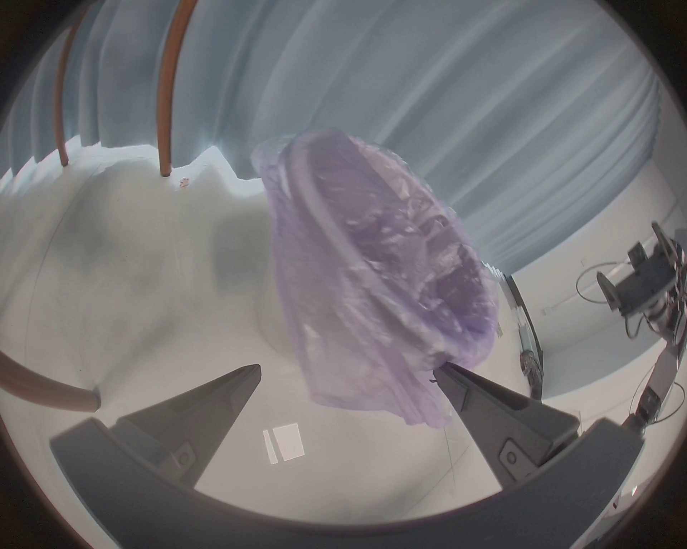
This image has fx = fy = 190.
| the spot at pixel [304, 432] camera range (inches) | 8.4 |
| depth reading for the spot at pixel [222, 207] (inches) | 12.7 |
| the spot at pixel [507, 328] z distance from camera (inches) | 38.6 |
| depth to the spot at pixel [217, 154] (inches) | 14.1 |
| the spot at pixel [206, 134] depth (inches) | 11.2 |
